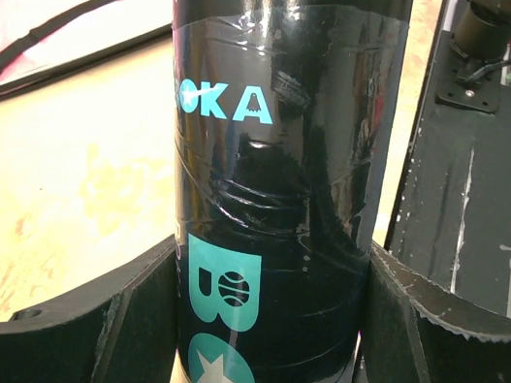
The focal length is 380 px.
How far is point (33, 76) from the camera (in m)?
0.447
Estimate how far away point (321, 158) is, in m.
0.085
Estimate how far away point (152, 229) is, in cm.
37.4
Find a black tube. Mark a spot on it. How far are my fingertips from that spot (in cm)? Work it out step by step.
Where the fingertips would meet: at (272, 240), depth ≈ 14.8 cm
Black tube: at (290, 29), depth ≈ 7.7 cm
Forward = object depth - fingertip depth = 7.7 - 14.8 = -7.1 cm
Right of the fingertips ≈ 0.8 cm
Down from the fingertips ≈ -5.5 cm
Total distance = sqrt(forward^2 + right^2 + down^2) = sqrt((-7.1)^2 + 0.8^2 + (-5.5)^2) = 9.0 cm
